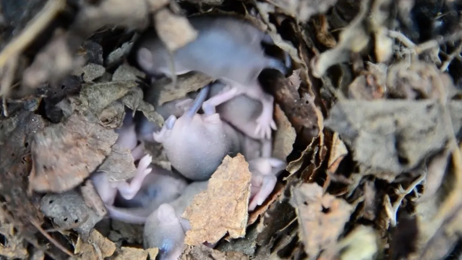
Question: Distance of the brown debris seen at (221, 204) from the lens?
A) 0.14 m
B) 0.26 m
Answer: A)

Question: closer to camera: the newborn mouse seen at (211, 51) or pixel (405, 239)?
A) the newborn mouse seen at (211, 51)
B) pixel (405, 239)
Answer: B)

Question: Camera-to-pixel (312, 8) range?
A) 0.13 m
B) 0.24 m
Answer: A)

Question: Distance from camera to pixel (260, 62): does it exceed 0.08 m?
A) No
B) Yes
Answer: B)

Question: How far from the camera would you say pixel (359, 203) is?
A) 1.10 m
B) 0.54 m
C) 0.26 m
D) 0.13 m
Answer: D)

